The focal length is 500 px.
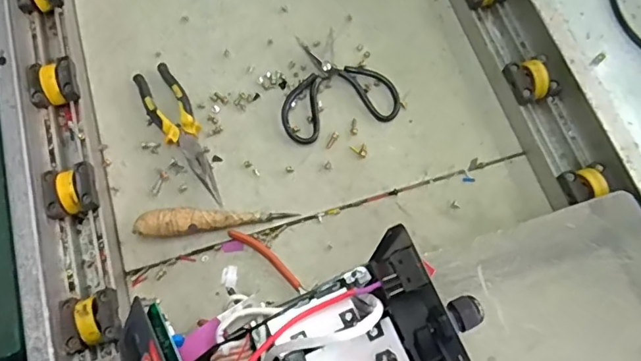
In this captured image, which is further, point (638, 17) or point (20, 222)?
point (638, 17)

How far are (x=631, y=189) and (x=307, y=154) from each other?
0.362 m

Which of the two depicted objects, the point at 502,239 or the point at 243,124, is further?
the point at 243,124

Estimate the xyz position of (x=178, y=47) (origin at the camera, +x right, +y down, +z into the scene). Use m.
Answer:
(-0.190, -0.177, 0.674)

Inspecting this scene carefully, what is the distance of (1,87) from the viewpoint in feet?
1.809

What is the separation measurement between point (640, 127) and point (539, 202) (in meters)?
0.133

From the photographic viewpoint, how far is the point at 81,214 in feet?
1.890

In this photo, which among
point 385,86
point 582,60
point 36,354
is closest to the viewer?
point 36,354

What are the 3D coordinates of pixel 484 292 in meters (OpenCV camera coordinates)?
(0.163, 0.112, 0.501)

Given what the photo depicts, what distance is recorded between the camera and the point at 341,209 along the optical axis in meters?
0.602

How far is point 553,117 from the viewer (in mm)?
624

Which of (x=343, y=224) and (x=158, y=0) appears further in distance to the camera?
(x=158, y=0)

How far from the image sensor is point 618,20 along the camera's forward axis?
0.606m

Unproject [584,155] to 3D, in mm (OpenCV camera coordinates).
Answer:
(309, -29, 591)

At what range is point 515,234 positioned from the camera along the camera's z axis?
20.47 inches

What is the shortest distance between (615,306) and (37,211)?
59.7 cm

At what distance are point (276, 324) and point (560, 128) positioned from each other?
447 mm

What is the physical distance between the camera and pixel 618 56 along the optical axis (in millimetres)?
588

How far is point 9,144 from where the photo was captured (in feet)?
1.766

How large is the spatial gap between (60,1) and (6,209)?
0.956 feet

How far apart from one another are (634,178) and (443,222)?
0.205 m

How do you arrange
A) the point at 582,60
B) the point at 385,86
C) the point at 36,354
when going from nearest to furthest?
the point at 36,354, the point at 582,60, the point at 385,86

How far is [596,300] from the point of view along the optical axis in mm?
501
